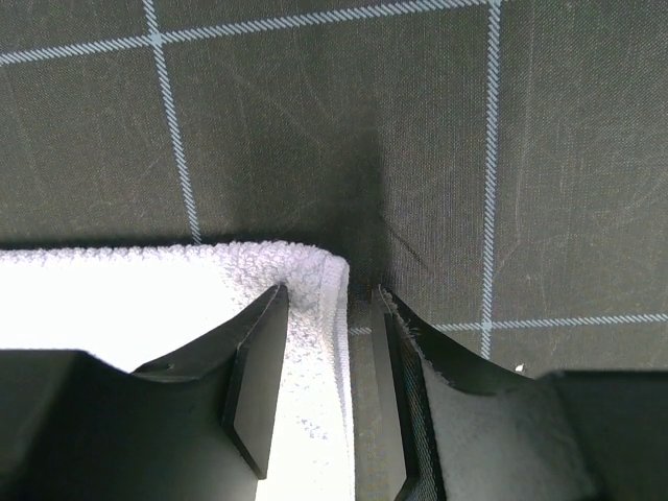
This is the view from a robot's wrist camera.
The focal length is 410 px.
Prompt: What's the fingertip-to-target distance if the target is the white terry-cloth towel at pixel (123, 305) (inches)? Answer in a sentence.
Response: Measured from the fingertips, the white terry-cloth towel is 3.1 inches away.

